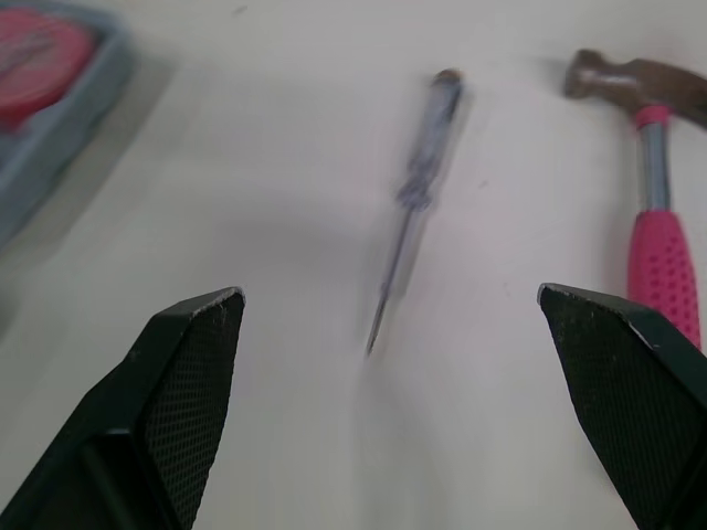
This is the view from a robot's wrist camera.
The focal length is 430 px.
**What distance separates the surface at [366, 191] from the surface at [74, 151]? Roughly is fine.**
121 mm

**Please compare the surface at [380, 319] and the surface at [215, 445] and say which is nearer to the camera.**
the surface at [215, 445]

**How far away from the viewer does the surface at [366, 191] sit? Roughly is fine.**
175 mm

